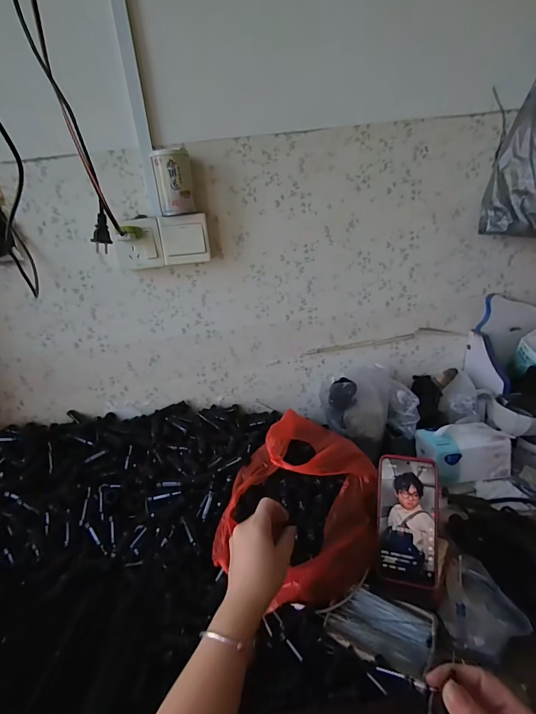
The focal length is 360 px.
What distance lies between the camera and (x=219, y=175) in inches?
26.01

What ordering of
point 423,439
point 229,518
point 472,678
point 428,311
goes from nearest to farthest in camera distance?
point 472,678 < point 229,518 < point 423,439 < point 428,311

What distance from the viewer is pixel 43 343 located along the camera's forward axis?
73.3 cm

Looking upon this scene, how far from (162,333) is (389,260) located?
505mm

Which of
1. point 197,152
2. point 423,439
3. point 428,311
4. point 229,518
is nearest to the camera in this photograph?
point 229,518

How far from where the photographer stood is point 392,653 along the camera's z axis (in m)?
0.439

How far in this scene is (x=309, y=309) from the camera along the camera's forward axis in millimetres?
777

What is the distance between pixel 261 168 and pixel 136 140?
0.222m

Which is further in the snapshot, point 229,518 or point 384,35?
point 384,35

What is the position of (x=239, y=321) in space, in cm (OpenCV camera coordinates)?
(-6.2, -7.7, 77.1)

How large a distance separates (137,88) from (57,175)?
20.3 cm

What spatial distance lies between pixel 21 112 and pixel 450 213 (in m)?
0.799

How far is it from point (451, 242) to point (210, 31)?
0.613m

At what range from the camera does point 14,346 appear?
732 mm

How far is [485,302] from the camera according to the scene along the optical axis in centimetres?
81.8

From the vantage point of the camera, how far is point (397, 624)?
46.7 cm

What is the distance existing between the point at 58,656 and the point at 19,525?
9.60 inches

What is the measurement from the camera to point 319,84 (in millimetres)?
741

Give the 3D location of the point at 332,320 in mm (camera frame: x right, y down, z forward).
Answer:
(143, -82, 791)

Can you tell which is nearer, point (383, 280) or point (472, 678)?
point (472, 678)

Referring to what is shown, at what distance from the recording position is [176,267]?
0.709 metres

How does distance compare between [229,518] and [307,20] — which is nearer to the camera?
[229,518]

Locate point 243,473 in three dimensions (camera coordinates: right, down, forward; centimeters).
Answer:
(-4.1, 19.6, 60.1)
